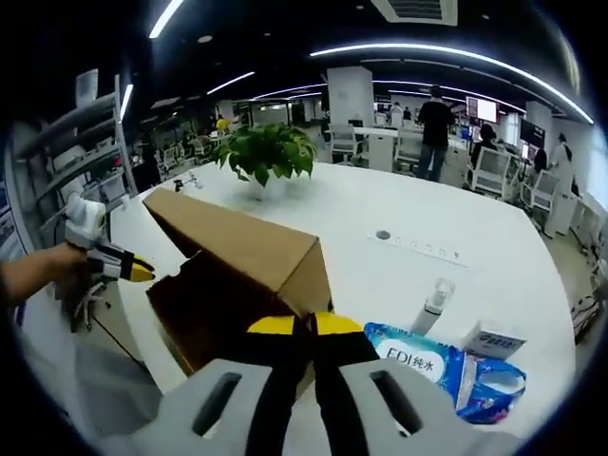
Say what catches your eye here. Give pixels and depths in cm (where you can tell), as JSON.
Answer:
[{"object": "small white carton", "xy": [492, 339]}, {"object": "lid", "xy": [237, 242], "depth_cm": 10.8}, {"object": "white bottle", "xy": [432, 299], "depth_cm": 21.4}, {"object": "potted plant", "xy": [265, 152], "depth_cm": 62.7}, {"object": "blue wipes packet", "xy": [427, 366], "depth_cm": 18.2}, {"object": "table", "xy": [427, 237], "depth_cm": 47.7}]

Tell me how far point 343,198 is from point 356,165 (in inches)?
111.32

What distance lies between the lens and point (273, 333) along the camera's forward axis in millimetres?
83

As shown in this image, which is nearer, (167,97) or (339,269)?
(339,269)

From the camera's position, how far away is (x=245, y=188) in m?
0.916

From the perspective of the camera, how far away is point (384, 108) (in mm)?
4699

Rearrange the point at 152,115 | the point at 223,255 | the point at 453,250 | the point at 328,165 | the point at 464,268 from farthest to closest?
the point at 152,115 → the point at 328,165 → the point at 453,250 → the point at 464,268 → the point at 223,255

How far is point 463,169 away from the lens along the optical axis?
2.071 m

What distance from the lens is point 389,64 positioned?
3643 millimetres

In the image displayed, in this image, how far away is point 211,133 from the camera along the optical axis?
5.480 m

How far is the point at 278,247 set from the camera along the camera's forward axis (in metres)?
0.100

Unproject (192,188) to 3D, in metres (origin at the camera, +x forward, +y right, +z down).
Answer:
(1.039, -0.664, -0.213)

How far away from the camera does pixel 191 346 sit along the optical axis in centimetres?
25.0

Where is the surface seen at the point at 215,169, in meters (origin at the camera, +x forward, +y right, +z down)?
(1.390, -0.687, -0.423)

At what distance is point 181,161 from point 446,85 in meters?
7.659

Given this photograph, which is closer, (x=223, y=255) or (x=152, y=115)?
(x=223, y=255)

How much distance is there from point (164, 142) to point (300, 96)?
14.348 feet

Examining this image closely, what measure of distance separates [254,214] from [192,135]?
623.6cm
